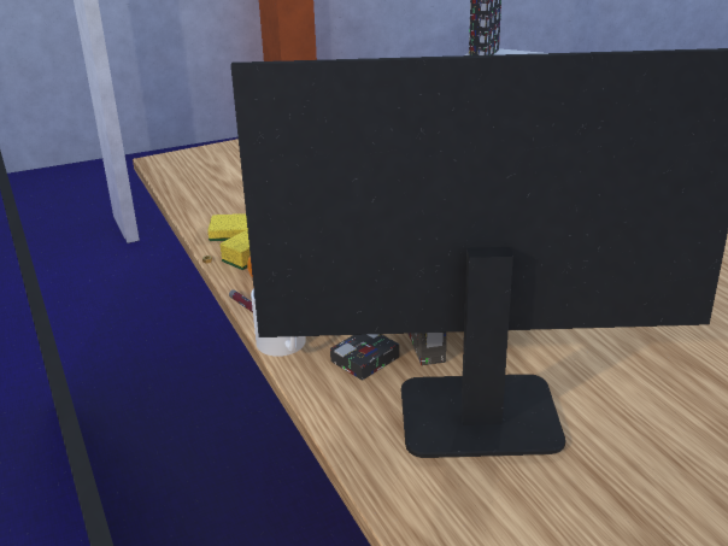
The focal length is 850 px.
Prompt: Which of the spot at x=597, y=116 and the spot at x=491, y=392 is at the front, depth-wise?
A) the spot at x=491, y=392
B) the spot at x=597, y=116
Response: B)

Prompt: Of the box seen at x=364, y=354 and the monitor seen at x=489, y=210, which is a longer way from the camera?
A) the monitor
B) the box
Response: B)

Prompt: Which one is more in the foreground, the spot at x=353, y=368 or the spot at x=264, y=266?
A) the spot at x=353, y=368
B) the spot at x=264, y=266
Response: B)

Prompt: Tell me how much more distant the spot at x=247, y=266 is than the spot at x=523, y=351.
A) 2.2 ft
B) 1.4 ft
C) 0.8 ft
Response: C)

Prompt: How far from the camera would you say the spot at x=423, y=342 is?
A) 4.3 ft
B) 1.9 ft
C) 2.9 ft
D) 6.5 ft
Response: A)

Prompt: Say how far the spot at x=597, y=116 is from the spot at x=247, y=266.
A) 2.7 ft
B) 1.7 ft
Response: A)

